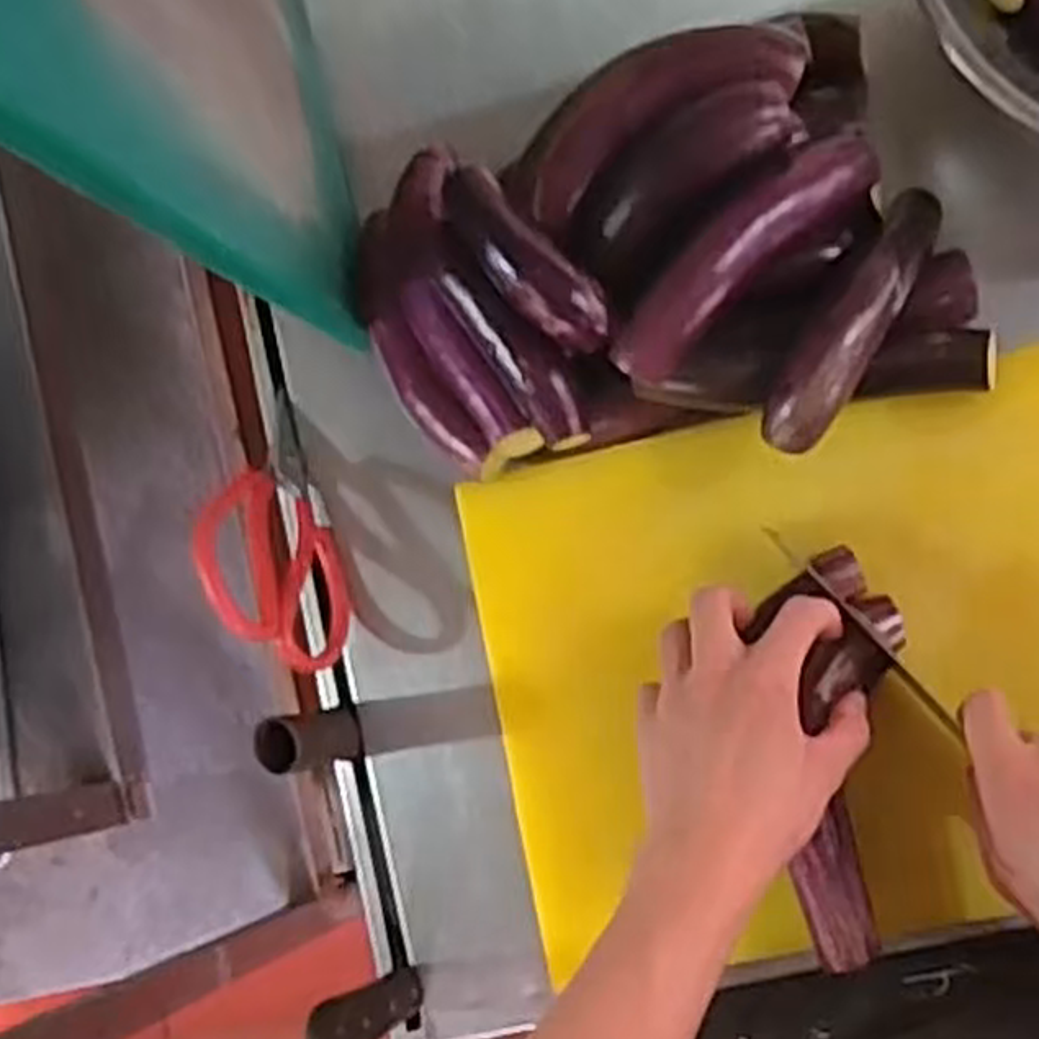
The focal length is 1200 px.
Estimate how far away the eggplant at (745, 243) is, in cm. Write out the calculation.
Edge pixels: (612, 361), (870, 145)
Real size across the line of sight ≈ 17.6 cm
Size in pixels = √((870 - 612)² + (361 - 145)²) = 336 px
Distance from the camera = focal length · real size / size in pixels = 1200 · 17.6 / 336 = 62.9 cm
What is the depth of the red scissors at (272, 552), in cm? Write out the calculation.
Edge pixels: (223, 484), (336, 665)
Real size across the line of sight ≈ 12.3 cm
Size in pixels = √((336 - 223)² + (665 - 484)²) = 213 px
Distance from the camera = focal length · real size / size in pixels = 1200 · 12.3 / 213 = 69.3 cm
